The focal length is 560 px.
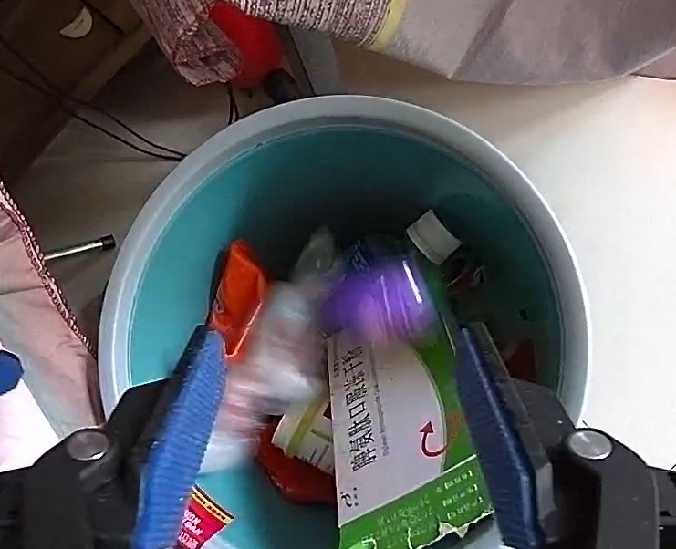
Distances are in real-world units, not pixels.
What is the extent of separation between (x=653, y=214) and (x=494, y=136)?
0.227 m

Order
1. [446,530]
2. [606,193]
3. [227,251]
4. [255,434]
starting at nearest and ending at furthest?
[446,530] → [255,434] → [227,251] → [606,193]

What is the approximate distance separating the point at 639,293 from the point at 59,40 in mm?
790

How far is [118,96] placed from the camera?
84.1 centimetres

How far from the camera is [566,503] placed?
7.2 cm

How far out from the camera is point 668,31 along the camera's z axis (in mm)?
313

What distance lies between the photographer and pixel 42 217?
863mm

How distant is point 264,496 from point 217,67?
0.281m

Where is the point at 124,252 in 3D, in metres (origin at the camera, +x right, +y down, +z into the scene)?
(-0.110, -0.010, 0.275)

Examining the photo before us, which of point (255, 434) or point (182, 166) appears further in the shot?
point (255, 434)

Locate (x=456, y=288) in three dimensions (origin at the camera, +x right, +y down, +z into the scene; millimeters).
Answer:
(74, 10, 348)

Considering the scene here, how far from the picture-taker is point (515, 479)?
0.256 feet

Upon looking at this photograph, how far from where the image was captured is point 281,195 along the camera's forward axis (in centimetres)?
32.1

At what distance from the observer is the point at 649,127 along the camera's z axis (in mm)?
607

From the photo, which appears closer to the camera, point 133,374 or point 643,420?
point 133,374

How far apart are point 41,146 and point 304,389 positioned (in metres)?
0.654

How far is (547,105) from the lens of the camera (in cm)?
66.1

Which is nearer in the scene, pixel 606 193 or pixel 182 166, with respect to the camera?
pixel 182 166

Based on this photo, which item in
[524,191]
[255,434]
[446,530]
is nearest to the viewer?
[446,530]

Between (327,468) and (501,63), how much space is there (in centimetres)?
30.1

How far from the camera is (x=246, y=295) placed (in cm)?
32.1

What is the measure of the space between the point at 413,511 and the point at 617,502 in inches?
5.78

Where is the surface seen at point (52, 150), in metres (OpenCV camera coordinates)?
(-0.499, -0.202, 0.869)
